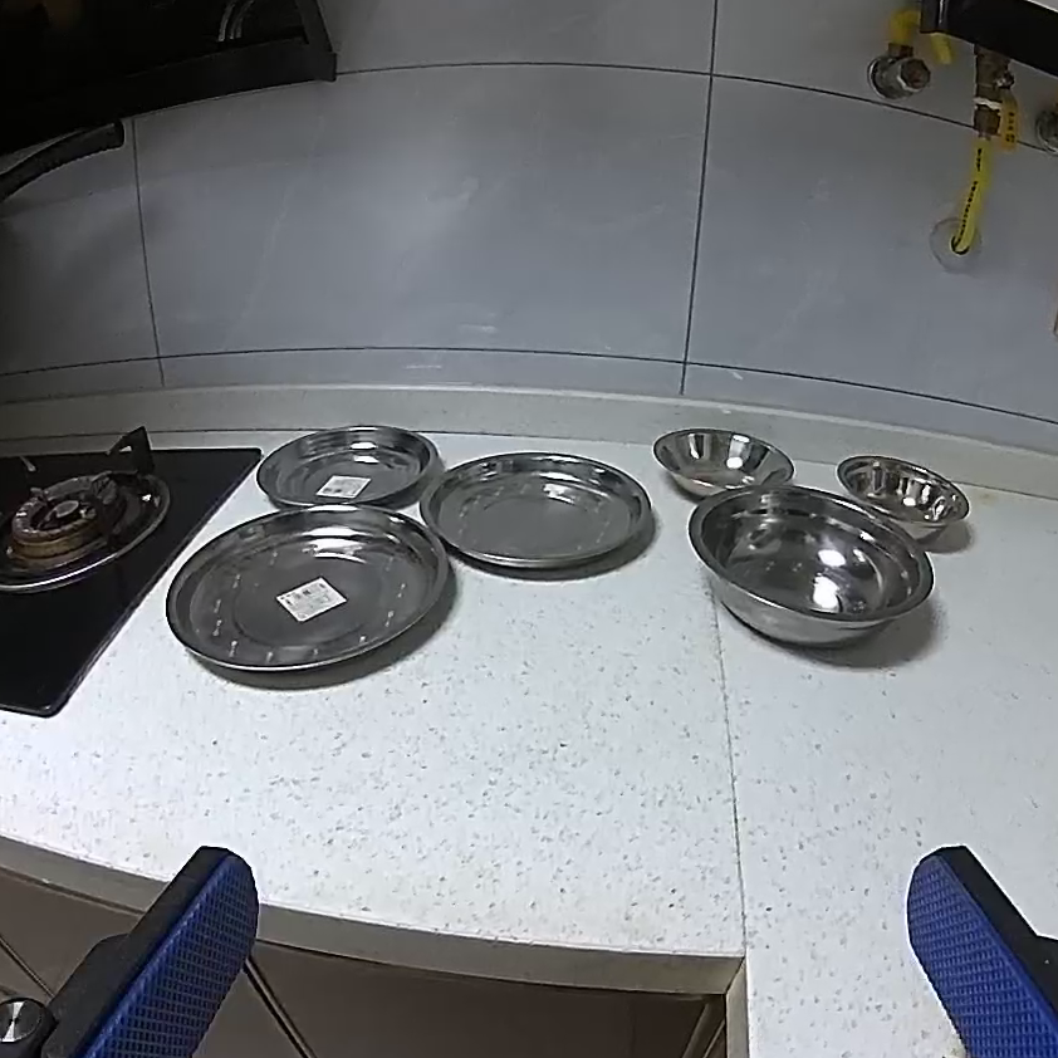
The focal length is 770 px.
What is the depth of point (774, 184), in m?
0.544
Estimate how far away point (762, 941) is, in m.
0.316
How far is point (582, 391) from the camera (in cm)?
68.4
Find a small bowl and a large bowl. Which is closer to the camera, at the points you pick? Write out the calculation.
Small bowl: at (904, 495), depth ≈ 62.0 cm
Large bowl: at (812, 564), depth ≈ 54.0 cm
Comparison: 54.0 < 62.0
Answer: large bowl
